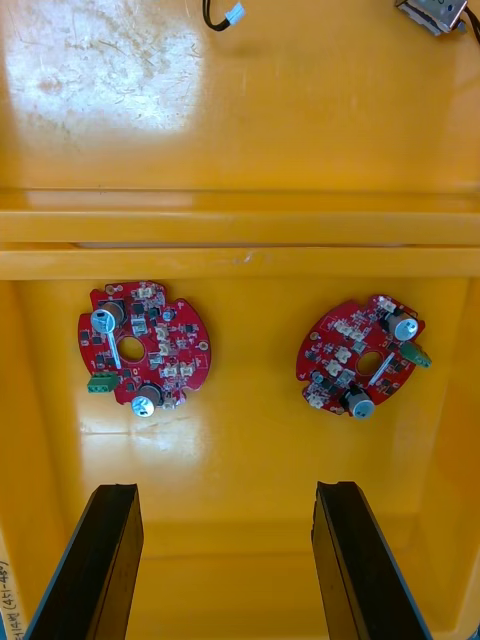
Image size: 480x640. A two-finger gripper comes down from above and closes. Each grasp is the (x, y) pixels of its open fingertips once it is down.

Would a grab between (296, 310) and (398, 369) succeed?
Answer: No

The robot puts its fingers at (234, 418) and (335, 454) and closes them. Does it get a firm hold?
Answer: No

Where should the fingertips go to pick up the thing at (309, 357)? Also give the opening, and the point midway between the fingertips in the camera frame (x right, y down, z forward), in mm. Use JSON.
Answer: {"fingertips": [[285, 342], [397, 382]], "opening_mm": 90, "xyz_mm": [78, 37, 274]}

